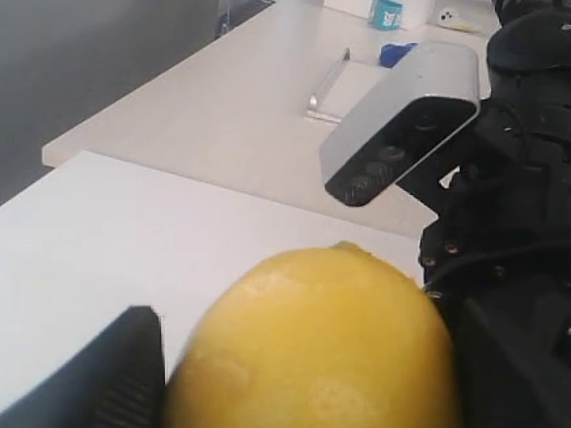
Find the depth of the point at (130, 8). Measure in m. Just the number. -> 1.361
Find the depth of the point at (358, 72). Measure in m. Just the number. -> 1.290
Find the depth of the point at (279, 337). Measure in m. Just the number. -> 0.104
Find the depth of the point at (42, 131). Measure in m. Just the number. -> 1.176
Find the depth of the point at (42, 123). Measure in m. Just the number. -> 1.170
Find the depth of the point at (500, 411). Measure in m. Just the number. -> 0.096
